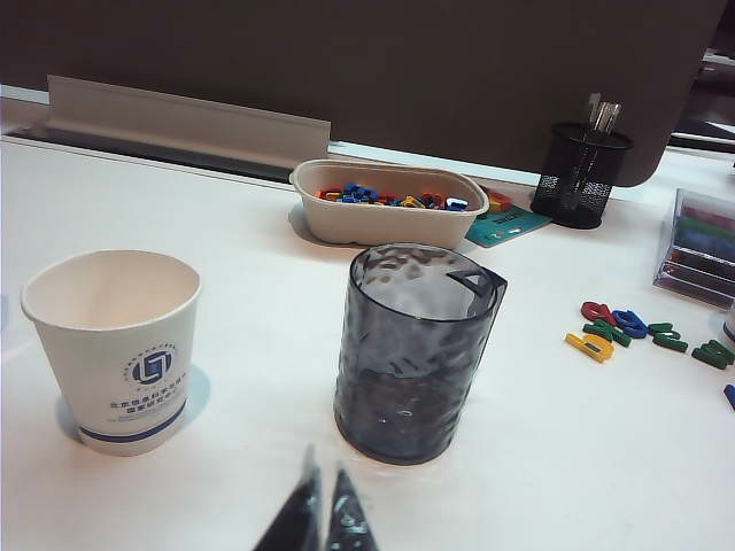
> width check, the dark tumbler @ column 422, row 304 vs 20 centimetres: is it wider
no
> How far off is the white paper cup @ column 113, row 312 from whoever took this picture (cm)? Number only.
27.9
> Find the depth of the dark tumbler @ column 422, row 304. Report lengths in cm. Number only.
31.2
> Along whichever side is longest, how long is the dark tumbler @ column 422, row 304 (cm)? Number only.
11.9
